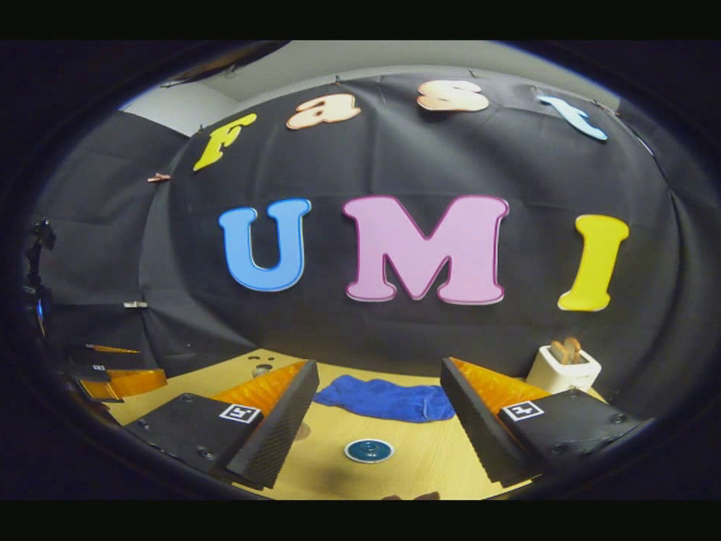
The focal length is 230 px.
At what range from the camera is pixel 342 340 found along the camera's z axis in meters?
0.593

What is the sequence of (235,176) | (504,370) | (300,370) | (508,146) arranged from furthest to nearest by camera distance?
(235,176), (504,370), (508,146), (300,370)

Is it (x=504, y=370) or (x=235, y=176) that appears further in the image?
(x=235, y=176)

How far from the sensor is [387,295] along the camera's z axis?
525 millimetres

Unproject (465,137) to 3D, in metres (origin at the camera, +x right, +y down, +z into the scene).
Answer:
(0.242, -0.380, 0.406)

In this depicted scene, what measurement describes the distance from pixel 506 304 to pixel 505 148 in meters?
0.444

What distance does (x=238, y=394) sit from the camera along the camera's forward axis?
83 millimetres

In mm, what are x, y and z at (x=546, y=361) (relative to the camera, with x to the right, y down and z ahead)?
(457, 245, 362)

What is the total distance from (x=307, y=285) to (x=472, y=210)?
0.449m

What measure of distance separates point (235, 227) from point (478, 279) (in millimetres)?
696

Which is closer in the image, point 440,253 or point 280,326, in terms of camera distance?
point 440,253

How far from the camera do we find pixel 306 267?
0.574 meters

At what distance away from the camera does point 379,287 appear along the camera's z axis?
52.6 cm

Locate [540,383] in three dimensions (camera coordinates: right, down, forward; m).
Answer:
(0.433, 0.301, 0.337)

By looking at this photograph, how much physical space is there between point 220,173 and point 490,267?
896 millimetres

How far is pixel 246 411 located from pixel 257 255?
0.623 meters

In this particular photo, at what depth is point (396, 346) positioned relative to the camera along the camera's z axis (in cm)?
55.1

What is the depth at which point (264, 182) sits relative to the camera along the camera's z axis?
22.69 inches

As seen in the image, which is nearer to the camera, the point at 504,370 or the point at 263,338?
the point at 504,370

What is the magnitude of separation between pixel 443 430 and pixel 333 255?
539 mm

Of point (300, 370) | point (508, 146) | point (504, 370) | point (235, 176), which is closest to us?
point (300, 370)

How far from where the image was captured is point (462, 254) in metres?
0.458

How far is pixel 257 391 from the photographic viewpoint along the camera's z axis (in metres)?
0.091
